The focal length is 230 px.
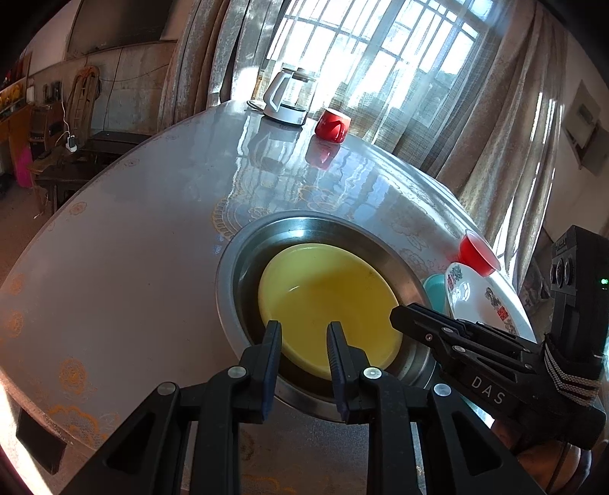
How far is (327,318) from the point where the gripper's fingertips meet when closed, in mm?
61

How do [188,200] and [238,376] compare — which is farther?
[188,200]

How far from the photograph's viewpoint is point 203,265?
0.196m

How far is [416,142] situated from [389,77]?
1.230 ft

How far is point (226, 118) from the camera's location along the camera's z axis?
481 mm

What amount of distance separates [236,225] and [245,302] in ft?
0.412

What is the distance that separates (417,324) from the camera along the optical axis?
142 mm

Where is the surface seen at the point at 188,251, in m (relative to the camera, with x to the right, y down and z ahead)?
(-0.106, -0.013, 0.199)

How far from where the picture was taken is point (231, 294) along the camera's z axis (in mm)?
129

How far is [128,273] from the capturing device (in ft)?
0.529

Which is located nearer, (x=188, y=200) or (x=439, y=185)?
(x=188, y=200)

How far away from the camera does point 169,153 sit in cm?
29.9

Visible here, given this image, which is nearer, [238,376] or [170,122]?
[238,376]

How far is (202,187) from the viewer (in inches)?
10.53

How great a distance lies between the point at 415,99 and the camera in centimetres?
84.4

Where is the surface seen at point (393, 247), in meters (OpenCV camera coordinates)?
(0.135, -0.027, 0.330)

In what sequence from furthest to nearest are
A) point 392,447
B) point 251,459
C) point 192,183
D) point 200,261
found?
1. point 192,183
2. point 200,261
3. point 251,459
4. point 392,447

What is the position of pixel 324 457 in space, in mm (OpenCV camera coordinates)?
(15, 135, 124)

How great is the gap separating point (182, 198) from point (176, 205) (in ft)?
0.047

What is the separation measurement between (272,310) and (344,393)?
0.096 m

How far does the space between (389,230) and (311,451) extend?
1.082 feet

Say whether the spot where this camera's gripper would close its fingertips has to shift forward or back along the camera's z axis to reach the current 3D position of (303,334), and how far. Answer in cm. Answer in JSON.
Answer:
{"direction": "forward", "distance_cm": 3.7}

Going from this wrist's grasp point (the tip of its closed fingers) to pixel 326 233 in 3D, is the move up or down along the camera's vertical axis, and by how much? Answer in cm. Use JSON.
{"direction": "up", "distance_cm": 6.4}

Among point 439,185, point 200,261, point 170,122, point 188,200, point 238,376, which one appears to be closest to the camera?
point 238,376

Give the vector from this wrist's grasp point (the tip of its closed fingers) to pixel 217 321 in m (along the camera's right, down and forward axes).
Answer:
(-0.065, 0.008, 0.038)

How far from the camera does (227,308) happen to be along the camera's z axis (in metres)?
0.122

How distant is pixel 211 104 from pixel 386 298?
1055mm
